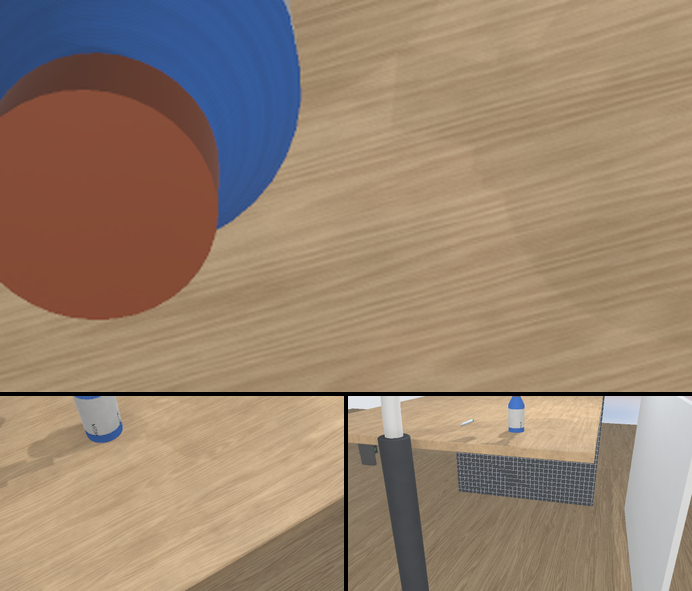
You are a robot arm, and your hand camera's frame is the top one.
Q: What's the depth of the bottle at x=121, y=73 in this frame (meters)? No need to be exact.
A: 0.13
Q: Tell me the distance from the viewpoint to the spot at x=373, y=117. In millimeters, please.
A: 263
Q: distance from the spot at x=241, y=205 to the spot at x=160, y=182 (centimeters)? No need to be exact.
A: 4
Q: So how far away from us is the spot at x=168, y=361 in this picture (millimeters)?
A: 288
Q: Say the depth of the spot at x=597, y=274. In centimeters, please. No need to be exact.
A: 29
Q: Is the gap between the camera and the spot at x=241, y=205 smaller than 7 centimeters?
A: No
